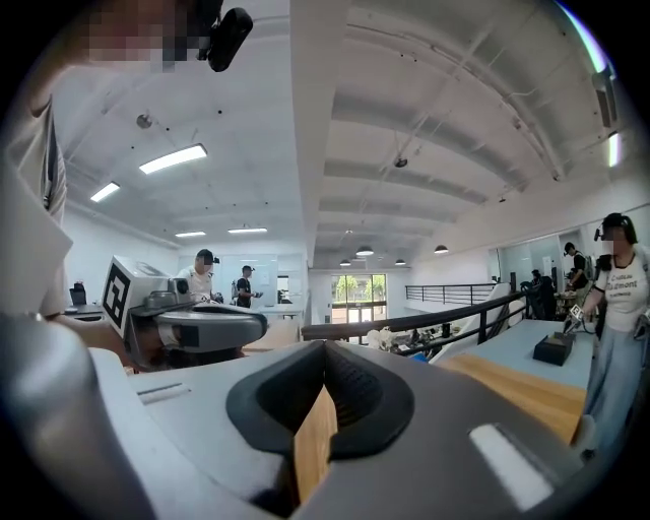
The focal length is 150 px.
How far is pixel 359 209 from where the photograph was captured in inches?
180.51

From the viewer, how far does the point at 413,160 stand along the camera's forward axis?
2.732 metres

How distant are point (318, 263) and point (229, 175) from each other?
4.572 metres

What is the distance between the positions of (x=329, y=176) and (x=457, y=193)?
12.465ft

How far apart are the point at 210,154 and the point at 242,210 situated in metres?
2.184

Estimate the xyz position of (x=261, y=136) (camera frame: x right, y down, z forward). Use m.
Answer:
(-1.136, -2.243, 2.149)

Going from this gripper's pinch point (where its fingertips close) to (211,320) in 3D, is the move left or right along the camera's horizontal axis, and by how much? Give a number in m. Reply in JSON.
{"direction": "left", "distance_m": 0.096}

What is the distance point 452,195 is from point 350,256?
440.7cm

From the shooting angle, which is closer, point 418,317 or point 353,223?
point 418,317

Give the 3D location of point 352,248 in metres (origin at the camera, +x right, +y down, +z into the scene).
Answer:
(1.205, -0.649, 6.704)

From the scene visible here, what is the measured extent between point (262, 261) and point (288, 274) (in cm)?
107.2

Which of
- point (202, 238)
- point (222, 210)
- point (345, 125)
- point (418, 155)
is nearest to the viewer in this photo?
point (345, 125)

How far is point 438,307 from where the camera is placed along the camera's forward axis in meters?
5.899

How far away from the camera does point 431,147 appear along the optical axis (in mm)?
2230

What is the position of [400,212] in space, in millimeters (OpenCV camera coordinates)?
(2524, -1694, 4739)

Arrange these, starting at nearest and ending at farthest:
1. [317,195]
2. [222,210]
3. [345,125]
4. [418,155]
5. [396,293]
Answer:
[317,195], [345,125], [418,155], [222,210], [396,293]

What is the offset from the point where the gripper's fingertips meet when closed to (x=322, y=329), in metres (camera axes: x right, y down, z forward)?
(-0.011, 0.328, 0.731)

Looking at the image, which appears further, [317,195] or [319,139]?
[317,195]

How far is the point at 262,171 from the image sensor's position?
3042mm

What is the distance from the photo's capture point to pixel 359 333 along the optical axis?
2.815 ft

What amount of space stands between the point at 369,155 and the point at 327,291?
16.681 feet

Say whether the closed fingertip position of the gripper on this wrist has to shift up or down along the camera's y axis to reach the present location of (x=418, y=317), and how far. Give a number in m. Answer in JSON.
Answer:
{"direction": "down", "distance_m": 0.319}

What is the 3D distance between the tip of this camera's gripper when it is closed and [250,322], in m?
0.069

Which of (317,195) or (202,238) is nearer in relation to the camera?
(317,195)

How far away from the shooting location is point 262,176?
3.208m

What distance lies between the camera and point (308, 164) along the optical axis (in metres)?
1.059

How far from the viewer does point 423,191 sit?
3.727 m
